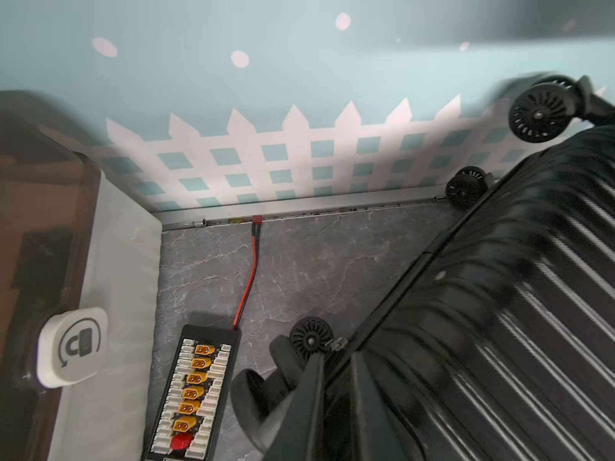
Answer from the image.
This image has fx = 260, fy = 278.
(1) What's the camera depth reading for the connector board located at (191, 391)?
Options: 0.141 meters | 0.066 meters | 0.303 meters
Solution: 0.303 meters
(2) What's the camera depth reading for the surface at (494, 121)?
Options: 0.301 meters | 1.246 meters | 0.612 meters | 2.537 meters
Solution: 0.301 meters
(3) What's the camera depth reading for the surface at (249, 68)?
Options: 0.053 meters | 0.230 meters | 0.025 meters | 0.110 meters
Solution: 0.230 meters
(4) What's the camera depth reading for the surface at (510, 332)?
Options: 0.128 meters | 0.075 meters | 0.044 meters
Solution: 0.128 meters
(5) What's the camera depth reading for the surface at (492, 95)?
Options: 0.268 meters | 0.558 meters
Solution: 0.268 meters
(6) What's the camera depth reading for the surface at (542, 89)?
Options: 0.146 meters | 0.320 meters | 0.098 meters | 0.216 meters
Solution: 0.216 meters
(7) Is the surface at (40, 104) more distant from the camera than 0.1 meters?
Options: Yes | No
Solution: Yes
